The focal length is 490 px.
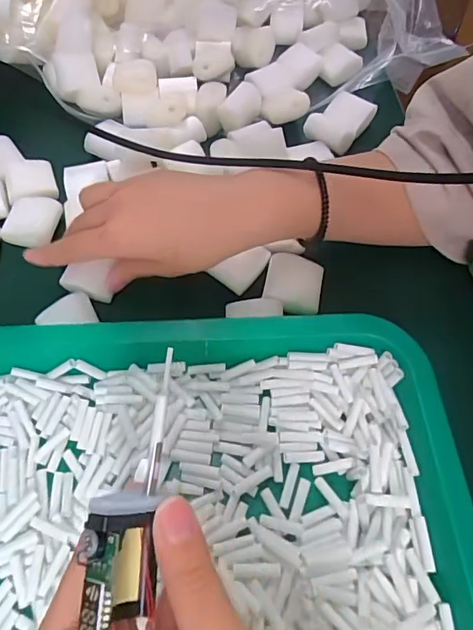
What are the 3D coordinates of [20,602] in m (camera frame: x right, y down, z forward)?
(-0.106, 0.135, 0.265)

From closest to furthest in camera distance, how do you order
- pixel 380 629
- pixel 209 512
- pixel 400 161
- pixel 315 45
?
1. pixel 380 629
2. pixel 209 512
3. pixel 400 161
4. pixel 315 45

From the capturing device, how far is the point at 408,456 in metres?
0.288

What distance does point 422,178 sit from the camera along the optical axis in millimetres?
258

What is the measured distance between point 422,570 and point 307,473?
65 mm

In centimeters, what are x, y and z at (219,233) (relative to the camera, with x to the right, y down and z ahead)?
(-1.1, -4.9, 28.7)

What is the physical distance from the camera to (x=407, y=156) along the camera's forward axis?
312mm

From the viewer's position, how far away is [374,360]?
0.301 meters

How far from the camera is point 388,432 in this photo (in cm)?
29.8

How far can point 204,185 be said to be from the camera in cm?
29.0

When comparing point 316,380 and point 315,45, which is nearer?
point 316,380

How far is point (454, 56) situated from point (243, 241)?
27.2 cm

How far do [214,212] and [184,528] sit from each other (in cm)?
16.5

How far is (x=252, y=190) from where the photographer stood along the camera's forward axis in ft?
0.945

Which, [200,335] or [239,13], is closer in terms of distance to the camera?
[200,335]

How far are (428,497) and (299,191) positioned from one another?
172 millimetres

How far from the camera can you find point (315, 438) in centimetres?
29.9

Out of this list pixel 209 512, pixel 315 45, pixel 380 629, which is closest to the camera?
pixel 380 629

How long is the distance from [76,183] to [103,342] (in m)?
0.135

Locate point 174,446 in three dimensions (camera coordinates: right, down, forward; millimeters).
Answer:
(-35, 69, 291)

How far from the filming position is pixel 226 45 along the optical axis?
0.411m

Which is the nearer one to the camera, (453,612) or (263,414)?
(453,612)

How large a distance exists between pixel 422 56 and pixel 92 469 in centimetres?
40.1
